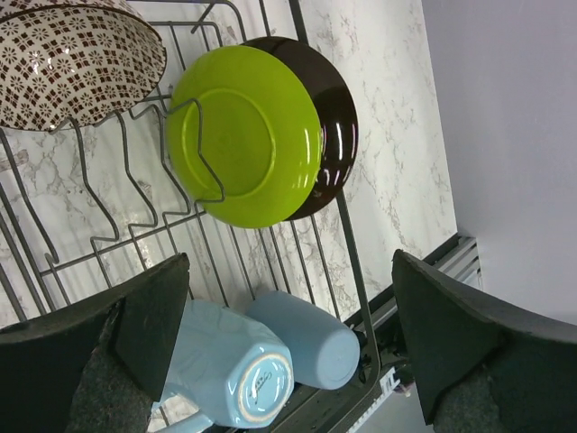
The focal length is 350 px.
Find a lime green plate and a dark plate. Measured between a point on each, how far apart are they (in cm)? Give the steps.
Lime green plate: at (261, 125), depth ≈ 26.6 cm
Dark plate: at (327, 89), depth ≈ 27.4 cm
Gap across the image ≈ 5.9 cm
Depth gap = 27.4 − 26.6 = 0.8 cm
Straight-line distance = √(gap across the image² + depth gap²) = √(5.9² + 0.8²) = 6.0 cm
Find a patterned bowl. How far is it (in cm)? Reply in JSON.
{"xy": [81, 59], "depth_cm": 25.6}
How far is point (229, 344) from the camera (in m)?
0.249
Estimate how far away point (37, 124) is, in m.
0.242
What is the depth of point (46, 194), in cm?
27.3
